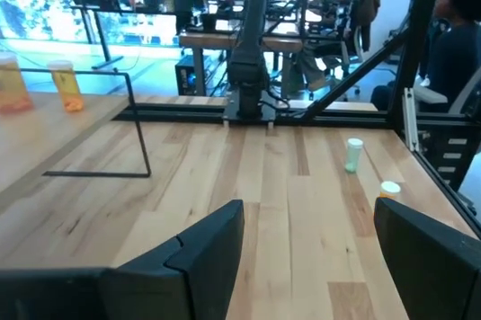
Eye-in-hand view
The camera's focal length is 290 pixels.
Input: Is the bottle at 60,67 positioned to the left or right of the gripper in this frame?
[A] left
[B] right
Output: A
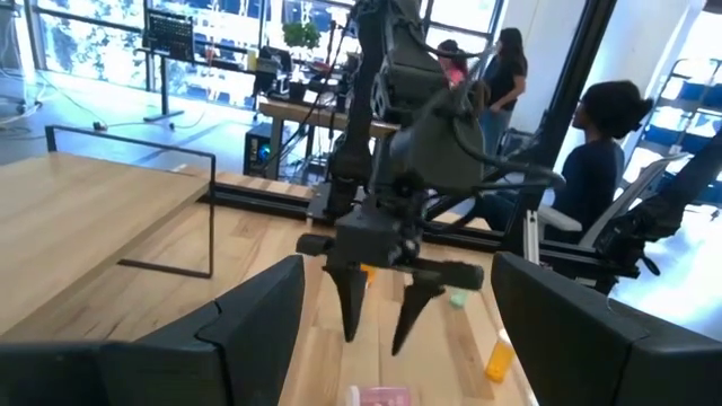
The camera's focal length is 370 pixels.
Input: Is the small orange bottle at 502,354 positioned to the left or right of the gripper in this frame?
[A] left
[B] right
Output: B
